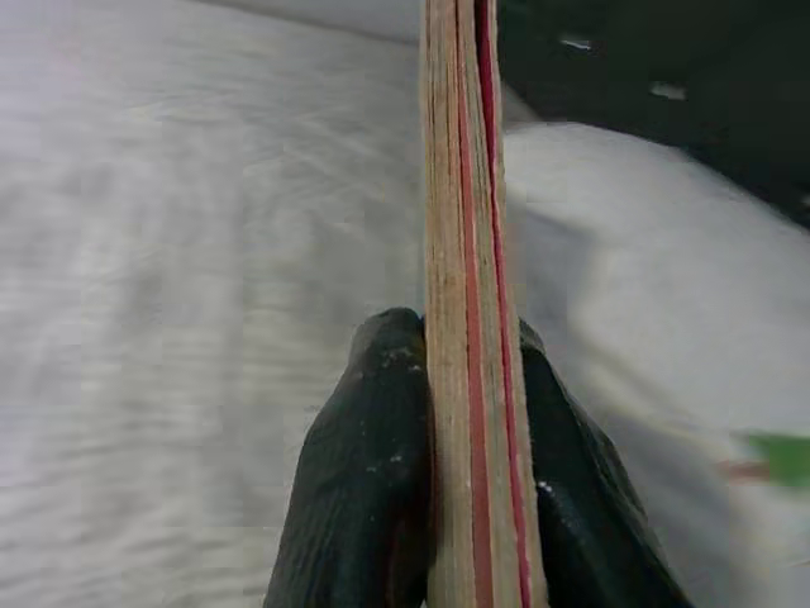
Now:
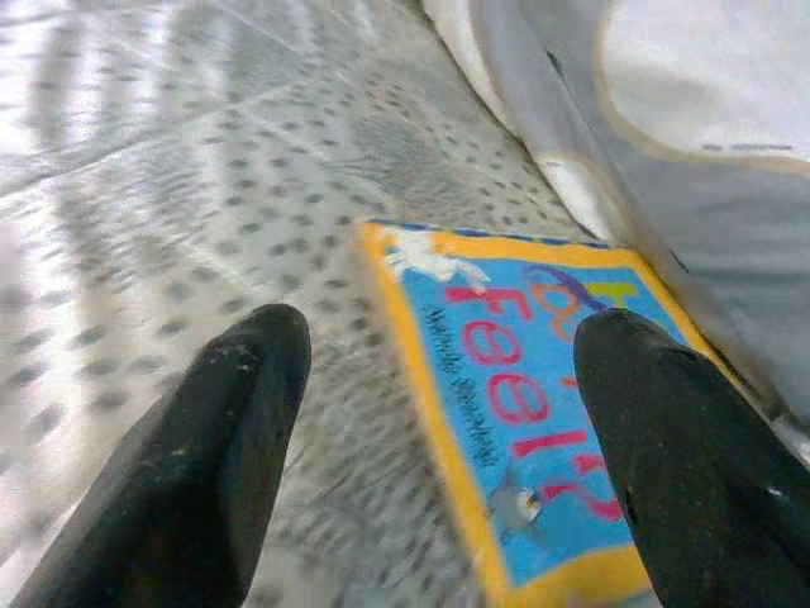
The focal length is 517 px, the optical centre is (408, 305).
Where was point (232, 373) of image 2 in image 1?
on the gripper
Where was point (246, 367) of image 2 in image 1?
on the gripper
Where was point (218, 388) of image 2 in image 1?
on the gripper
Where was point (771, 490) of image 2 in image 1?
on the gripper
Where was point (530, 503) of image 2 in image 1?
out of view
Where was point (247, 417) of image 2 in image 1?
on the gripper
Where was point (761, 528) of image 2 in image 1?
on the gripper
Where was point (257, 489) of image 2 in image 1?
on the gripper
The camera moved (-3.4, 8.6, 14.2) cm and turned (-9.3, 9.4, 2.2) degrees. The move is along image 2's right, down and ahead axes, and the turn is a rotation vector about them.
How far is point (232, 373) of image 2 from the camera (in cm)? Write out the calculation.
In image 1: it moves with the camera, so can't triangulate
Estimated depth: about 7.0 cm
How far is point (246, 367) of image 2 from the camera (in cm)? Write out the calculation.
In image 1: it moves with the camera, so can't triangulate
Estimated depth: about 7.2 cm
